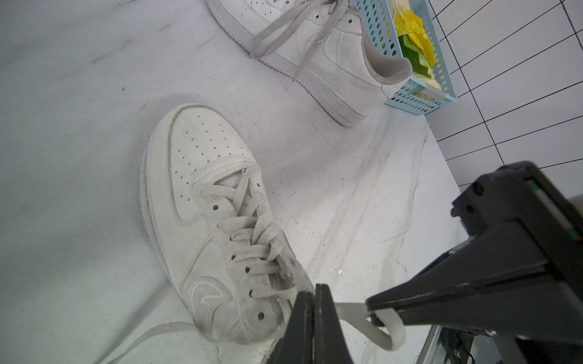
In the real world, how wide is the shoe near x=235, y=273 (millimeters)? 95 millimeters
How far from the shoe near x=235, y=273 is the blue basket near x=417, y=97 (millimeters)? 447 millimeters
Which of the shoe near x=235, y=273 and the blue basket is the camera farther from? The blue basket
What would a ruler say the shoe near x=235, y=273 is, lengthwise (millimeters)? 171 millimeters
